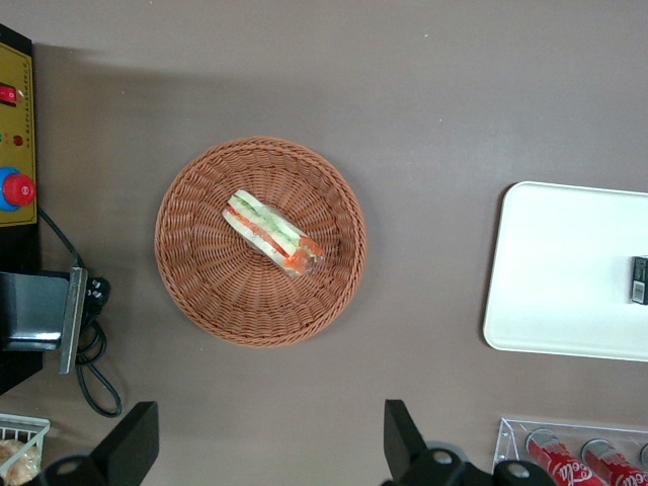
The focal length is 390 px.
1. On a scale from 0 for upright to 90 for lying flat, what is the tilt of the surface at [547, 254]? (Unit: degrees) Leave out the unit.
90
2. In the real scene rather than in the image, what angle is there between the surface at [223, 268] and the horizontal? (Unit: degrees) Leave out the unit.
2
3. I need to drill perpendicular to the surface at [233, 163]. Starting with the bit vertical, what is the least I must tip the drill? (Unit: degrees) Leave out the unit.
57
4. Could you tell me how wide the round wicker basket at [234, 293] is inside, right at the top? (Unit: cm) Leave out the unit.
27.4
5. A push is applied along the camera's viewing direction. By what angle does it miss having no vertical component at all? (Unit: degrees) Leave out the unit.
83
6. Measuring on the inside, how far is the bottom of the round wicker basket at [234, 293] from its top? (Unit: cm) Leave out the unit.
4.5
